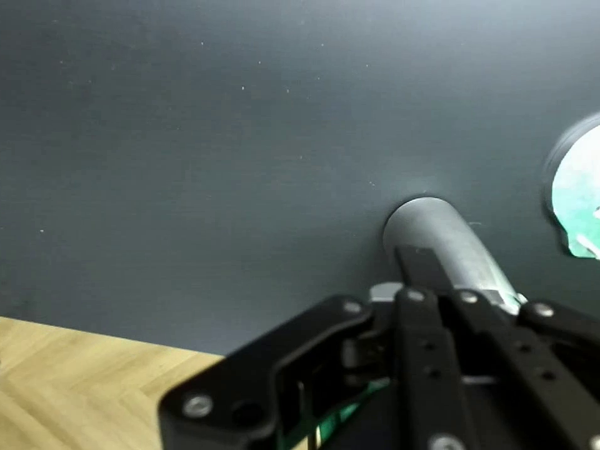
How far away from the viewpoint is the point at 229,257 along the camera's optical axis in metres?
0.548

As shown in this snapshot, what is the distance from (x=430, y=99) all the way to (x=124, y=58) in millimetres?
311

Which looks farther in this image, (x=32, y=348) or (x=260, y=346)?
(x=32, y=348)

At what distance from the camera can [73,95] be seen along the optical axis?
480 mm

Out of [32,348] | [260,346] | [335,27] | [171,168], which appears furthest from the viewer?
[32,348]

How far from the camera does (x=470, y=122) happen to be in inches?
19.06

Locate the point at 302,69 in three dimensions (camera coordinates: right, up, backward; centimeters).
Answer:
(0.3, 15.8, -46.6)

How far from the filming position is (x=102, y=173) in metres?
0.510

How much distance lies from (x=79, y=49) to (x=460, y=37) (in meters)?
0.375

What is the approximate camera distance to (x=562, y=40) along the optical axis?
0.451 metres

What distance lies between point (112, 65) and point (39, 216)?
0.190 metres

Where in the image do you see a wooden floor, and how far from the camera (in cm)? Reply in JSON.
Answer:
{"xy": [69, 375], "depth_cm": 156.1}

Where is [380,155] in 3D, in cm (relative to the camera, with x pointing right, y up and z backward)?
(8.9, 7.6, -49.9)

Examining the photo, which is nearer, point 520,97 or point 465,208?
point 520,97

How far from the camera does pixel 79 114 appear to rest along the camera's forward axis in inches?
19.18

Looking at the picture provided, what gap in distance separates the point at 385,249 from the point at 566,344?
418mm

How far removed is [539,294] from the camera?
22.30 inches

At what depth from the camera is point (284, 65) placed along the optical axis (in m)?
0.465
